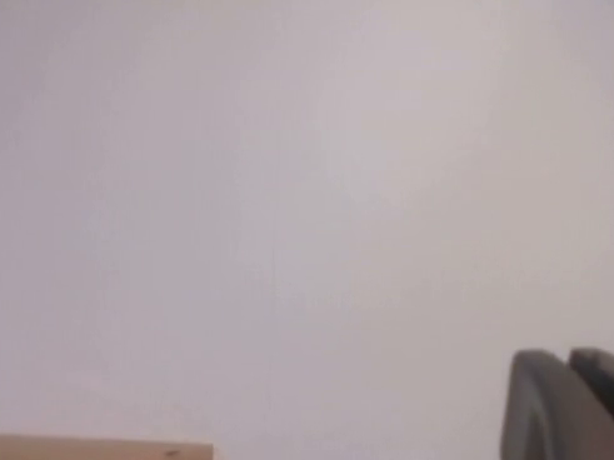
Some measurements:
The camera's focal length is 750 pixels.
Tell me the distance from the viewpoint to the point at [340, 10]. ~85.8 cm
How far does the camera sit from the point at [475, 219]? ~80.7 cm
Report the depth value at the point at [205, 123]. ~83.7 cm
